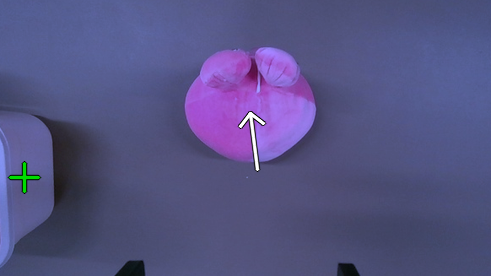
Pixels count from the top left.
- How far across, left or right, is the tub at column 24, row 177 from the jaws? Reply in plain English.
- 33.1 centimetres left, roughly.
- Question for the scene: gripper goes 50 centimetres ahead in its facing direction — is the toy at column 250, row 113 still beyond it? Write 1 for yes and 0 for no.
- 0
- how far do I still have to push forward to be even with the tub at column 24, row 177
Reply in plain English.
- Approx. 30.0 centimetres.
